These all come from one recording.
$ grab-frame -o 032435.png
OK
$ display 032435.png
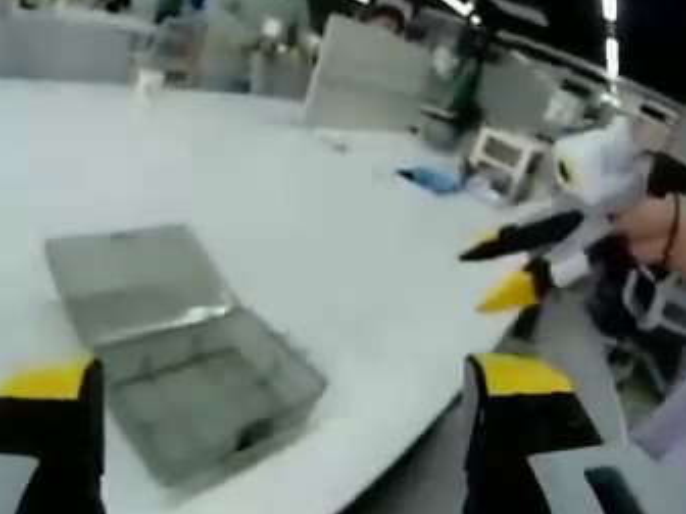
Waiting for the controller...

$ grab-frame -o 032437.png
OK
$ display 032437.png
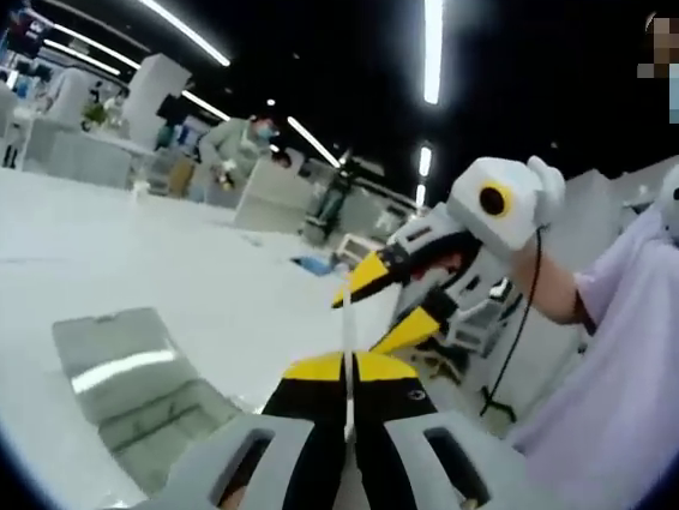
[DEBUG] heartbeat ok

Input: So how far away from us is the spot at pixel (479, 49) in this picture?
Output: 1.48 m
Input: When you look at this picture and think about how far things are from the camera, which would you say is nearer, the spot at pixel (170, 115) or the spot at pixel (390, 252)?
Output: the spot at pixel (390, 252)
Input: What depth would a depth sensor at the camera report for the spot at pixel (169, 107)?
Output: 2.56 m
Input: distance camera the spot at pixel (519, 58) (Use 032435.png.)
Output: 5.06 m
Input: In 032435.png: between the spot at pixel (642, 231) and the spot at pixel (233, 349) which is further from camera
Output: the spot at pixel (233, 349)
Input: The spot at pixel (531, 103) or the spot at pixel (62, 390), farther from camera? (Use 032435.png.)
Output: the spot at pixel (531, 103)
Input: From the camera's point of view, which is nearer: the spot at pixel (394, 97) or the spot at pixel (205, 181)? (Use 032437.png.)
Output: the spot at pixel (205, 181)
